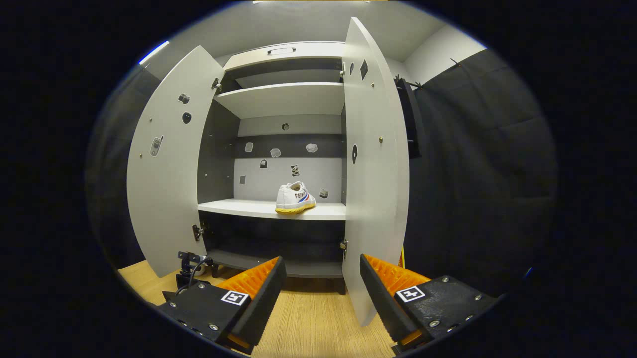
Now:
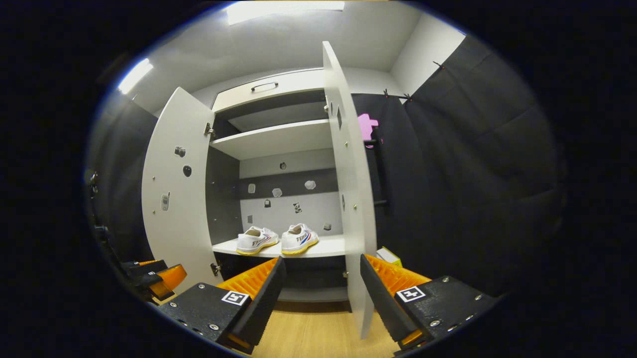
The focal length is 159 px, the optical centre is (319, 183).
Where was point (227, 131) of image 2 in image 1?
[233, 89]
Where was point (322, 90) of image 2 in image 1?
[340, 59]
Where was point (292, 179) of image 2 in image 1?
[293, 141]
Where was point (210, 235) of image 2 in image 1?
[198, 191]
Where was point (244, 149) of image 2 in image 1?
[248, 106]
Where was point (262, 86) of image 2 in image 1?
[278, 49]
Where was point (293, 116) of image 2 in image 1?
[304, 81]
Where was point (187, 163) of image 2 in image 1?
[188, 111]
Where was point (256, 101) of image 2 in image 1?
[270, 62]
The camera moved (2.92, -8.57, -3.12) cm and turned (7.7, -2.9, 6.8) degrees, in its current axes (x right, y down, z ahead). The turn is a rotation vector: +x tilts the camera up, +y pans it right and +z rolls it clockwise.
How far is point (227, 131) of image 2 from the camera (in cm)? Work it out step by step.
Match in image 1: (233, 89)
Lens distortion: too large to triangulate
Depth by eye: about 63.8 cm
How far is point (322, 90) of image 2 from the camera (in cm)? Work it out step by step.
Match in image 1: (340, 59)
Lens distortion: too large to triangulate
Depth by eye: about 54.2 cm
